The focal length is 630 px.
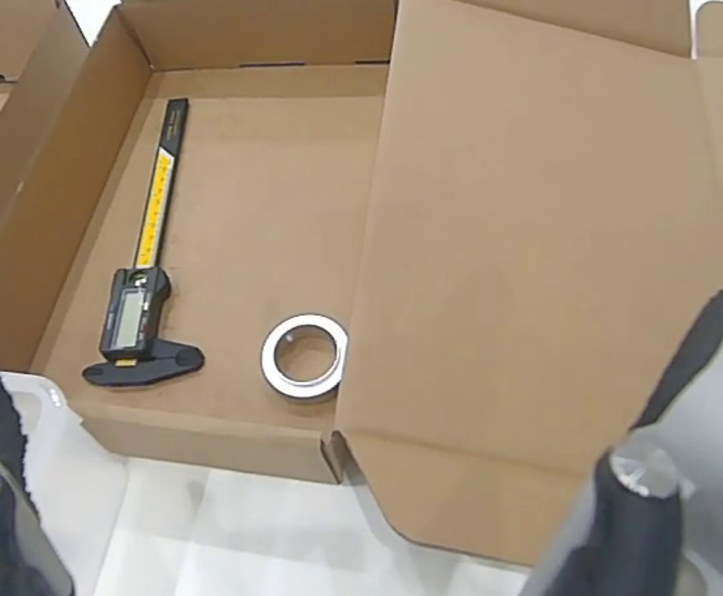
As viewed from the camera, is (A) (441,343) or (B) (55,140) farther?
(B) (55,140)

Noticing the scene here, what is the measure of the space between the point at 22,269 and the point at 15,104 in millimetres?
132

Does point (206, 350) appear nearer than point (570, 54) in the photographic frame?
Yes

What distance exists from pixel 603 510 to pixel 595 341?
9.57 inches

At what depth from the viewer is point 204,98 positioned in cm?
47.6

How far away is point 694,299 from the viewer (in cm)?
33.6

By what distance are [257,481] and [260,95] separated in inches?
11.44

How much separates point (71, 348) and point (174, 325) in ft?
0.221

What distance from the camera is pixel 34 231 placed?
37.5cm

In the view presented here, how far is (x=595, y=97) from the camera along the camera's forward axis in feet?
1.297

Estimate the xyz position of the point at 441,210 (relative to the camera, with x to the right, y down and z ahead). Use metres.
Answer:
(0.042, -0.045, 0.329)

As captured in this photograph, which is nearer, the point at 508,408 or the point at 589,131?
the point at 508,408

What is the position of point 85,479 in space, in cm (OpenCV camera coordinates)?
(-12.4, 8.2, 27.2)

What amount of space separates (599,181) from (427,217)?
109 millimetres

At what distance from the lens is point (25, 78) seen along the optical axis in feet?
1.386

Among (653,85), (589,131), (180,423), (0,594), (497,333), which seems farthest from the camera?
(653,85)

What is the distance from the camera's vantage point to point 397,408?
273 millimetres

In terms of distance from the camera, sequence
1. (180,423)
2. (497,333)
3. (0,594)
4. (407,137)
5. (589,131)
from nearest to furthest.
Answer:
(0,594) < (180,423) < (497,333) < (407,137) < (589,131)

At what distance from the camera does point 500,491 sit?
25.8cm

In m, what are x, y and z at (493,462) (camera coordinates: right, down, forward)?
(0.056, 0.070, 0.271)

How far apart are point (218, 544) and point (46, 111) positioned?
1.122ft

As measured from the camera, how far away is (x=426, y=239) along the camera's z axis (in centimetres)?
31.8

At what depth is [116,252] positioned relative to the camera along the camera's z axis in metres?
0.408
